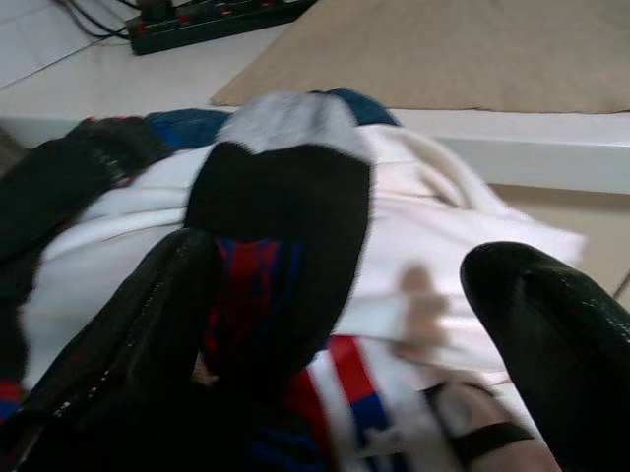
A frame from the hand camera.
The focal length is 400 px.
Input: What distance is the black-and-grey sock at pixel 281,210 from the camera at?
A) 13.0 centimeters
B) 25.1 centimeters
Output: A
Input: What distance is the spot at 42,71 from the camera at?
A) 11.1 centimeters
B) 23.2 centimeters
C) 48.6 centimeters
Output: C
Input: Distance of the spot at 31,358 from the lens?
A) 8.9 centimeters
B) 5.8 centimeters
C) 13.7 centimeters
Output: C
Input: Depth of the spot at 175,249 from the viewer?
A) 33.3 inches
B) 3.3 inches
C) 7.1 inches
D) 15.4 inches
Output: B
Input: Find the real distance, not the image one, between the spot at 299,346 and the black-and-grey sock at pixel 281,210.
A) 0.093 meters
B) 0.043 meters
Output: B
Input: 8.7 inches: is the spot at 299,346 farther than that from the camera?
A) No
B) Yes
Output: A
